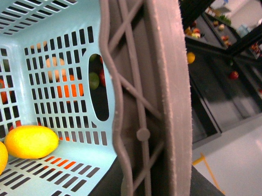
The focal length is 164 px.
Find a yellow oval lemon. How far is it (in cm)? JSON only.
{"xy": [31, 142], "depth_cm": 26.1}
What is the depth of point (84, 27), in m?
0.240
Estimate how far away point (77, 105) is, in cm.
27.5
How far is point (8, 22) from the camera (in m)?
0.249
